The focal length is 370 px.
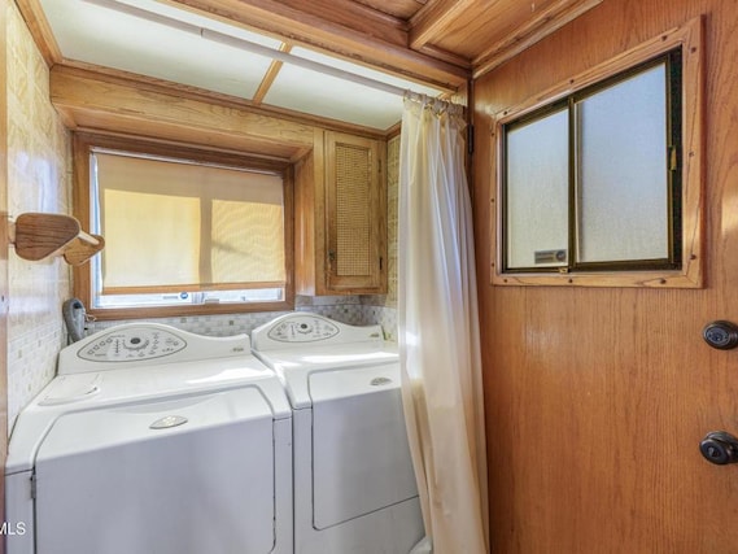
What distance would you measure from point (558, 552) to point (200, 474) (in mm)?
1201

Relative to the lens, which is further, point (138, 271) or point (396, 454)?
point (138, 271)

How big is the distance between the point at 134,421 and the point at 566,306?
143 centimetres

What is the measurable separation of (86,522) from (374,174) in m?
1.95

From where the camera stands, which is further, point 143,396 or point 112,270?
point 112,270

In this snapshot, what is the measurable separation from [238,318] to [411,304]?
1.22 m

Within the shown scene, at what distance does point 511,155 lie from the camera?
139 cm

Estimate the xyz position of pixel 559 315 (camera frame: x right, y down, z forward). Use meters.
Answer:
(0.64, 0.13, 1.21)

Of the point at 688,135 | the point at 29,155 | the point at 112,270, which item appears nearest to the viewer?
the point at 688,135

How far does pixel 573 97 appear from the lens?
1160 millimetres

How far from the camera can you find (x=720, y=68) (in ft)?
2.75

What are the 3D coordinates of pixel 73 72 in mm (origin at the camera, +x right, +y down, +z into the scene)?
(-1200, -835, 1574)

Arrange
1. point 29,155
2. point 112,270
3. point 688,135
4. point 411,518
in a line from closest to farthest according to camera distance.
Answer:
point 688,135
point 29,155
point 411,518
point 112,270

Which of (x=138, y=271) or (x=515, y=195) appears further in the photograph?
(x=138, y=271)

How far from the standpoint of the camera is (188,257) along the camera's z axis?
2.11 m

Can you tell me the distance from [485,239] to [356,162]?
1.05 m

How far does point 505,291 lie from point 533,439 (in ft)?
1.77

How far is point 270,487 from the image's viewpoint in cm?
129

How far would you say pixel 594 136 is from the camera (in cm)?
111

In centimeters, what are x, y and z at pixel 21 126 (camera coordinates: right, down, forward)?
(-108, -47, 121)

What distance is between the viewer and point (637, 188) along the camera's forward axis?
3.28 feet

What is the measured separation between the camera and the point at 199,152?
84.2 inches

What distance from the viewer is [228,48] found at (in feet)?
4.81
